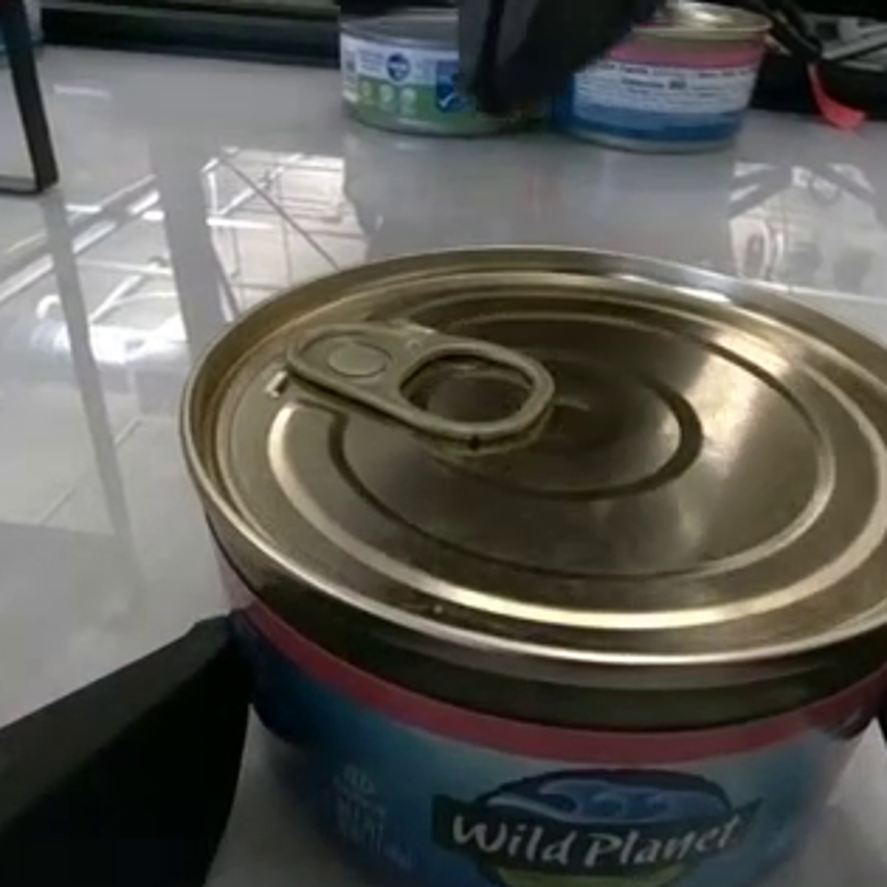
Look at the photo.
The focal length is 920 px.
**Question:** Does the can seen at column 598, row 494 fit in 17cm of space side to side?
**Answer:** yes

**Question:** I want to know how far the lid seen at column 561, row 449 is from the can seen at column 598, row 494.
**Answer:** The segment joining the lid seen at column 561, row 449 and the can seen at column 598, row 494 has a length of 0.8cm.

**Question:** What is the distance between the camera and the lid seen at column 561, row 449?
**Answer:** The estimated depth of the lid seen at column 561, row 449 from the camera is 10.0cm.

